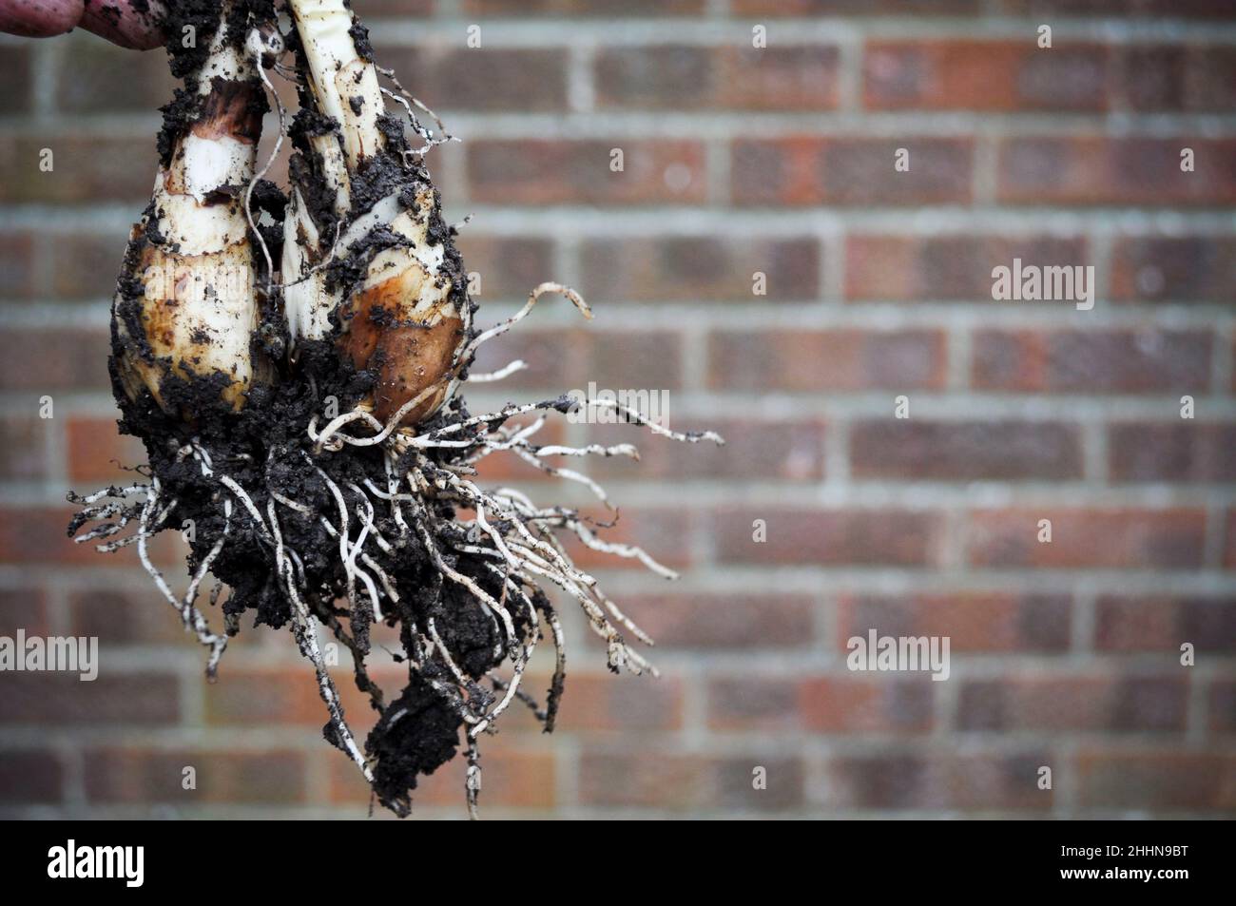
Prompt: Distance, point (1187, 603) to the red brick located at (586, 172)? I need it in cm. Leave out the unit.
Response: 70

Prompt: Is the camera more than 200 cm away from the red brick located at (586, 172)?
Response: no

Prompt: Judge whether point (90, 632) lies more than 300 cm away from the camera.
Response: no

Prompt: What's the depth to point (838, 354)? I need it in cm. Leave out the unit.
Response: 148

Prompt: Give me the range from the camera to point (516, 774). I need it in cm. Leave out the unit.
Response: 153

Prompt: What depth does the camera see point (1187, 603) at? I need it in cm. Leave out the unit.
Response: 151

